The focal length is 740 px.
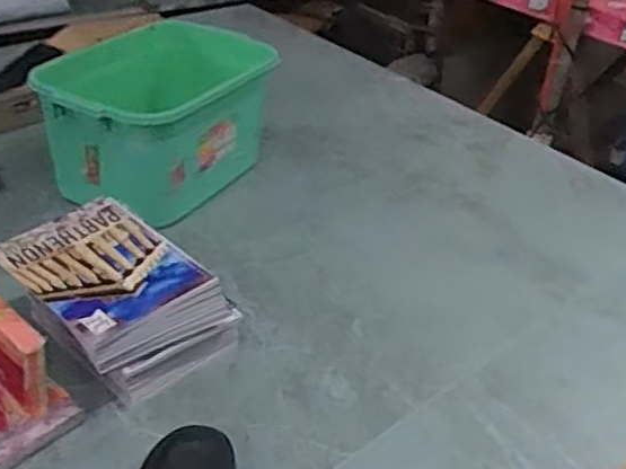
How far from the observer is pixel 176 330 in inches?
31.64

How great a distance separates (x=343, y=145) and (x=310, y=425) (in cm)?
73.0

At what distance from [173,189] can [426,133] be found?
506 millimetres

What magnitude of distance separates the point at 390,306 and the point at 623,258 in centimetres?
43.7

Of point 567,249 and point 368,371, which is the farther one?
point 567,249

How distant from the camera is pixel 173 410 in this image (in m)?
0.816

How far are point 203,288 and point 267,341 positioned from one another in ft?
0.530

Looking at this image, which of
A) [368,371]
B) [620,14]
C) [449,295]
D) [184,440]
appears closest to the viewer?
[184,440]

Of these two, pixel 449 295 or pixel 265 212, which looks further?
pixel 265 212

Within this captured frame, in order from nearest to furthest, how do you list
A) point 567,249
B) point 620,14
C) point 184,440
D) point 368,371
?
point 184,440
point 368,371
point 567,249
point 620,14

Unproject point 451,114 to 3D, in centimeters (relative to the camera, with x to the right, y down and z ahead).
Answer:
(27.3, -23.7, 145.0)

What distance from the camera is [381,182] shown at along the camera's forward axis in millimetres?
1259

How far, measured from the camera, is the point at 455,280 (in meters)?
1.022

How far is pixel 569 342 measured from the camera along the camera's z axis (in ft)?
3.063

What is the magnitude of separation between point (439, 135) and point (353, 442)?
753mm

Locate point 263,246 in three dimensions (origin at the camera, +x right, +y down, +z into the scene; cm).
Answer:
(-7.4, 1.8, 111.0)

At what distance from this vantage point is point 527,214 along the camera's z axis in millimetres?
1244

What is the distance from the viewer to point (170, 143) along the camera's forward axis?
1086mm

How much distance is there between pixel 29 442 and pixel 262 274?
39.1 cm

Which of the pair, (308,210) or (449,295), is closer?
(449,295)

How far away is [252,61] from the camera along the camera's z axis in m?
1.240

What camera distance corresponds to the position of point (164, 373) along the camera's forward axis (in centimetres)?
83.0

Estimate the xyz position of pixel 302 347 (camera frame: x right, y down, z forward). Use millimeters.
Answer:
(-12, 140, 910)
